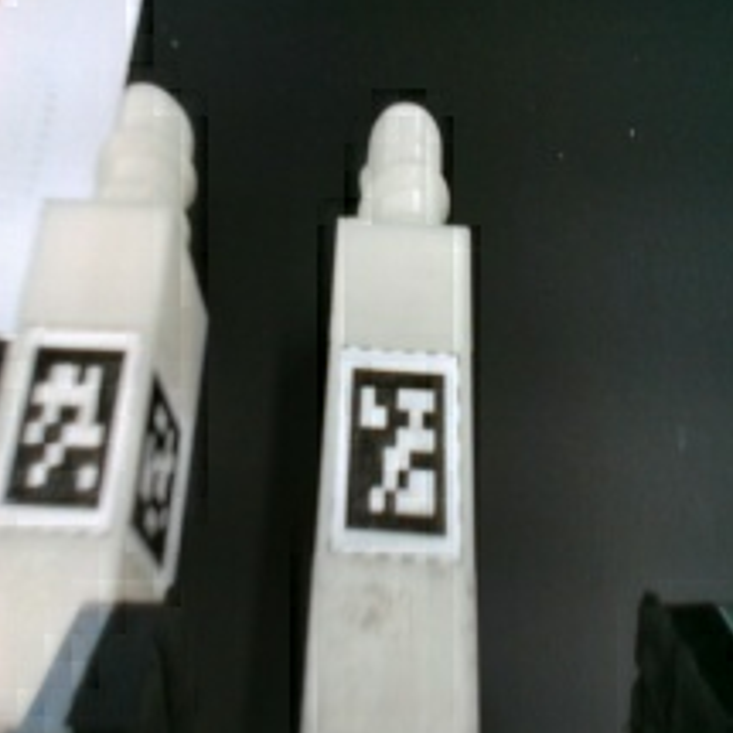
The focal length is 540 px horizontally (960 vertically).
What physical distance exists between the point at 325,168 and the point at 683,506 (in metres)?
0.112

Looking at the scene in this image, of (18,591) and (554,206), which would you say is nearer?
(18,591)

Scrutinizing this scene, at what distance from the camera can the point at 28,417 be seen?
109 millimetres

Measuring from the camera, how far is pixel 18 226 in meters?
0.160

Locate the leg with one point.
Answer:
(400, 407)

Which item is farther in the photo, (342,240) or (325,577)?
(342,240)

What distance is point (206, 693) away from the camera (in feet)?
0.411

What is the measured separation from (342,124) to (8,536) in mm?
109

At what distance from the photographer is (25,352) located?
113mm

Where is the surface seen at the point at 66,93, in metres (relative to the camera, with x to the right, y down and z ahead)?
(-0.095, -0.049, 0.173)

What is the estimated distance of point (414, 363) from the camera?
0.112m

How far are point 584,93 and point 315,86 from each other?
0.288 ft

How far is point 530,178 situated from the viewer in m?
0.165

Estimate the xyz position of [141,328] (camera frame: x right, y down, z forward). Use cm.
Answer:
(-4.8, -0.4, 11.5)

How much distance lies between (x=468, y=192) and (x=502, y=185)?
1.1cm

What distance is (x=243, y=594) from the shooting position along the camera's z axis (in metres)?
0.131

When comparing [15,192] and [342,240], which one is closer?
[342,240]

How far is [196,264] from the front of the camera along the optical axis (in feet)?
0.515
